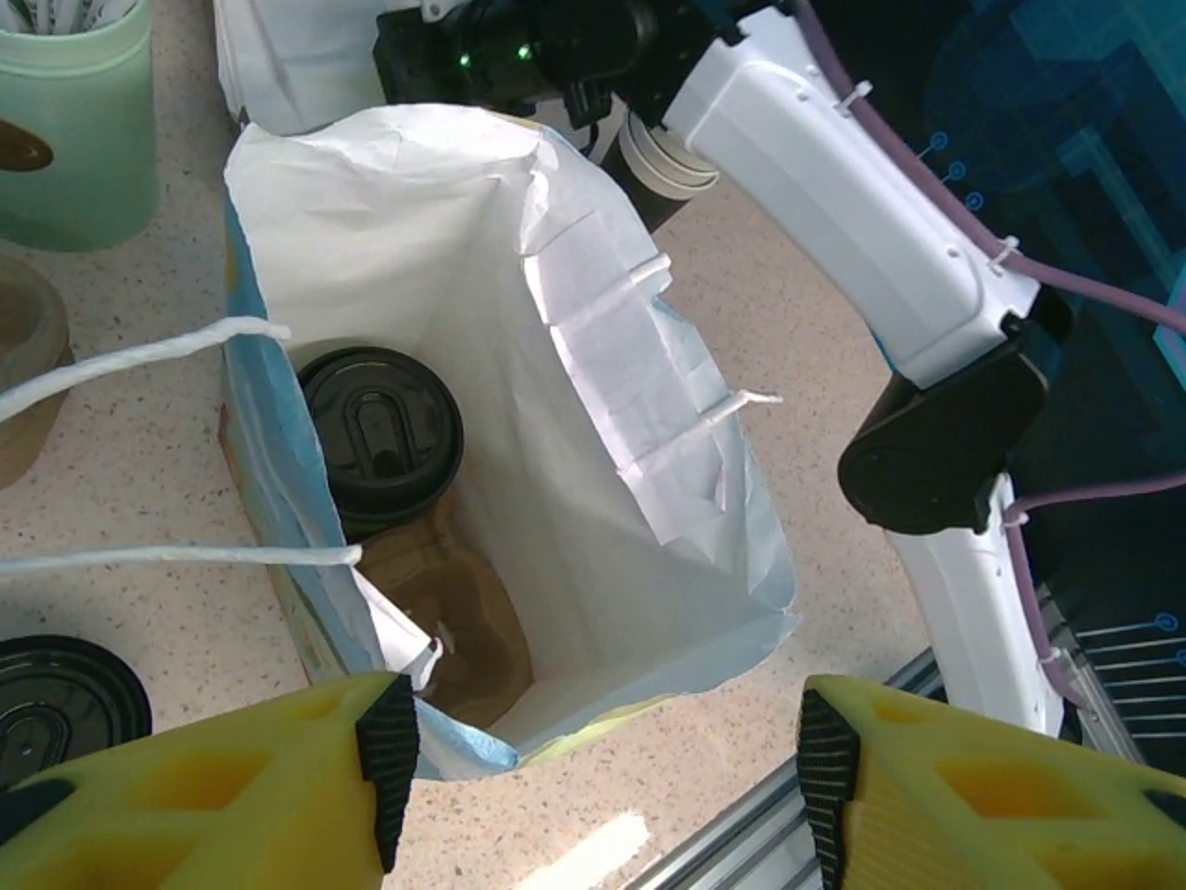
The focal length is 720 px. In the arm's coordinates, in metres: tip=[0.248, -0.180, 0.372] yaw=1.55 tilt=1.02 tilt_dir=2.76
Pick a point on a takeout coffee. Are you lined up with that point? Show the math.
Takeout coffee: pixel (380, 436)
Going straight down, the gripper lands at: (270, 766)
Error right in the picture ≈ 0.007 m
Error up in the picture ≈ 0.139 m
Picture right, in the arm's axes = (cos(yaw), sin(yaw)) = (cos(1.55), sin(1.55)) = (0.021, 1.000)
Picture up, in the arm's axes = (-sin(yaw), cos(yaw)) = (-1.000, 0.021)
Move = error right × picture right + error up × picture up = 0.007 × (0.021, 1.000) + 0.139 × (-1.000, 0.021) = (-0.139, 0.010) m
Goal = tip + move = (0.248, -0.180) + (-0.139, 0.010) = (0.109, -0.170) m
Distance to move = √((-0.139)² + 0.010²) = 0.139 m
Lined up (within 0.02 m)? 0.139 ≥ 0.02, so no
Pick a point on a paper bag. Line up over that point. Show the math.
Paper bag: pixel (614, 427)
Going straight down, the gripper lands at: (270, 766)
Error right in the picture ≈ 0.080 m
Error up in the picture ≈ 0.122 m
Picture right, in the arm's axes = (cos(yaw), sin(yaw)) = (cos(1.55), sin(1.55)) = (0.021, 1.000)
Picture up, in the arm's axes = (-sin(yaw), cos(yaw)) = (-1.000, 0.021)
Move = error right × picture right + error up × picture up = 0.080 × (0.021, 1.000) + 0.122 × (-1.000, 0.021) = (-0.120, 0.083) m
Goal = tip + move = (0.248, -0.180) + (-0.120, 0.083) = (0.128, -0.097) m
Distance to move = √((-0.120)² + 0.083²) = 0.146 m
Lined up before the move (within 0.02 m)? 0.146 ≥ 0.02, so no
